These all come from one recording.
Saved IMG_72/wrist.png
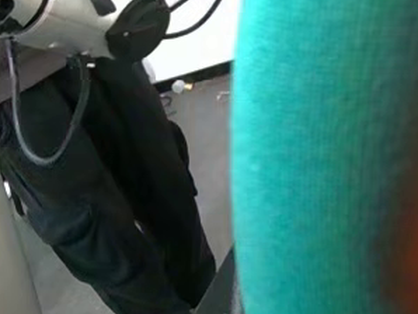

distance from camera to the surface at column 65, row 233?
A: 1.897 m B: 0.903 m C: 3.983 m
B: 0.903 m
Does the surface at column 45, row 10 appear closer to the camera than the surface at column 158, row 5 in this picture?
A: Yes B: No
A: Yes
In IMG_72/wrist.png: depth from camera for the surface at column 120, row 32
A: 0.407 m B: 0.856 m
A: 0.407 m
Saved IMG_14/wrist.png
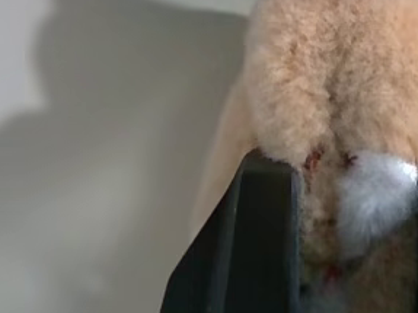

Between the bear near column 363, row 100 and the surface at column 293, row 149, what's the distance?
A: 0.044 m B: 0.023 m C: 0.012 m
C: 0.012 m
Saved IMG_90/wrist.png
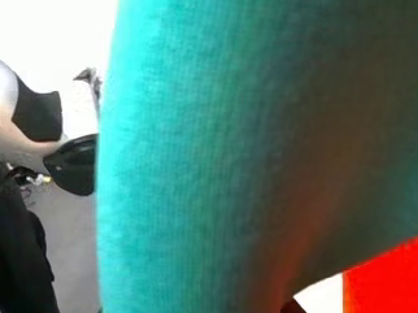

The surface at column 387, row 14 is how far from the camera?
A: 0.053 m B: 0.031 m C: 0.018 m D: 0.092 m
A: 0.053 m
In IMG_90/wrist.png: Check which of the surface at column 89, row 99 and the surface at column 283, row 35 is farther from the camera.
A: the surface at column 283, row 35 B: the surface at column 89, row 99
B: the surface at column 89, row 99
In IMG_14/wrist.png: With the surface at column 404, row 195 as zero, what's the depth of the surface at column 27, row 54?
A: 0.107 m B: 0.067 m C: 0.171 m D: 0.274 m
A: 0.107 m
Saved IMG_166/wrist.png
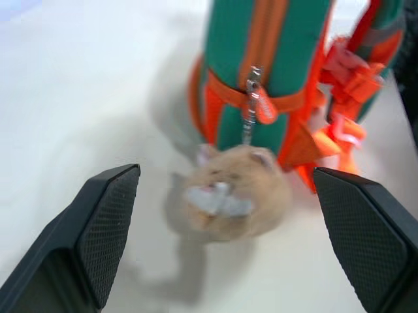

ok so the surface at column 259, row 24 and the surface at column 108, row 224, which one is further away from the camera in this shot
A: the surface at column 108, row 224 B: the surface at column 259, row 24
B: the surface at column 259, row 24
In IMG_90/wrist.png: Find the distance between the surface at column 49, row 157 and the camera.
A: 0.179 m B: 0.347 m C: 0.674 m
B: 0.347 m
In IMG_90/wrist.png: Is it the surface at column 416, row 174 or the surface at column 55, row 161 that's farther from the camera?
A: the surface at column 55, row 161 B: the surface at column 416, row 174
A: the surface at column 55, row 161
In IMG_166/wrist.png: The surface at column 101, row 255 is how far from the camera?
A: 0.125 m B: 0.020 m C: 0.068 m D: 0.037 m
C: 0.068 m
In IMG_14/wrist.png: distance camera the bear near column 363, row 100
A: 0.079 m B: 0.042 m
A: 0.079 m
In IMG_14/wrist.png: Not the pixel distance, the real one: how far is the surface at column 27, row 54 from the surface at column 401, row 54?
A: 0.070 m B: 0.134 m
B: 0.134 m
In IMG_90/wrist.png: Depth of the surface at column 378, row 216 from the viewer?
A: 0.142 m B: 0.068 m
B: 0.068 m
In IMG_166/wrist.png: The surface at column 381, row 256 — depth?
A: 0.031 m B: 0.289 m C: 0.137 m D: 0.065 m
D: 0.065 m
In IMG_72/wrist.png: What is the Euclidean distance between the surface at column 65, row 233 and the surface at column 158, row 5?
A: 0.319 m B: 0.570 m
B: 0.570 m
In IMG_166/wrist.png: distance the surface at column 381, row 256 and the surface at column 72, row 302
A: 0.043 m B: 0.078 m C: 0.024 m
B: 0.078 m
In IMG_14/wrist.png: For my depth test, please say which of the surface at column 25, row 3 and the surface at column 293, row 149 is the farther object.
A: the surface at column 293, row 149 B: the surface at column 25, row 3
B: the surface at column 25, row 3
